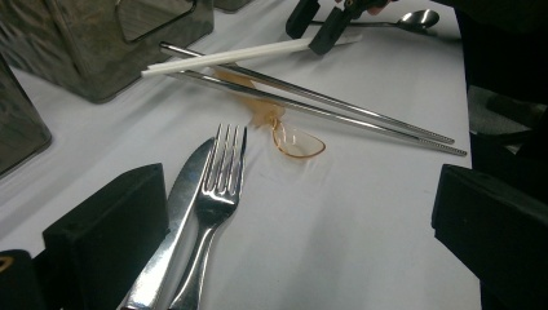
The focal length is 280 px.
Would pixel (x=516, y=124) be farther from the viewpoint than pixel (x=191, y=203)? Return JSON. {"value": true}
Depth check: is pixel (x=195, y=292) in front of pixel (x=128, y=44) from the camera's point of view? Return JSON. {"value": true}
What's the range from the camera to pixel (x=270, y=103)? Give it in millimeters. Return JSON. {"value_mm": 210}
Measure pixel (x=195, y=292) to pixel (x=128, y=44), straight line. Give it in millimeters. Return JSON. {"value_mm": 171}
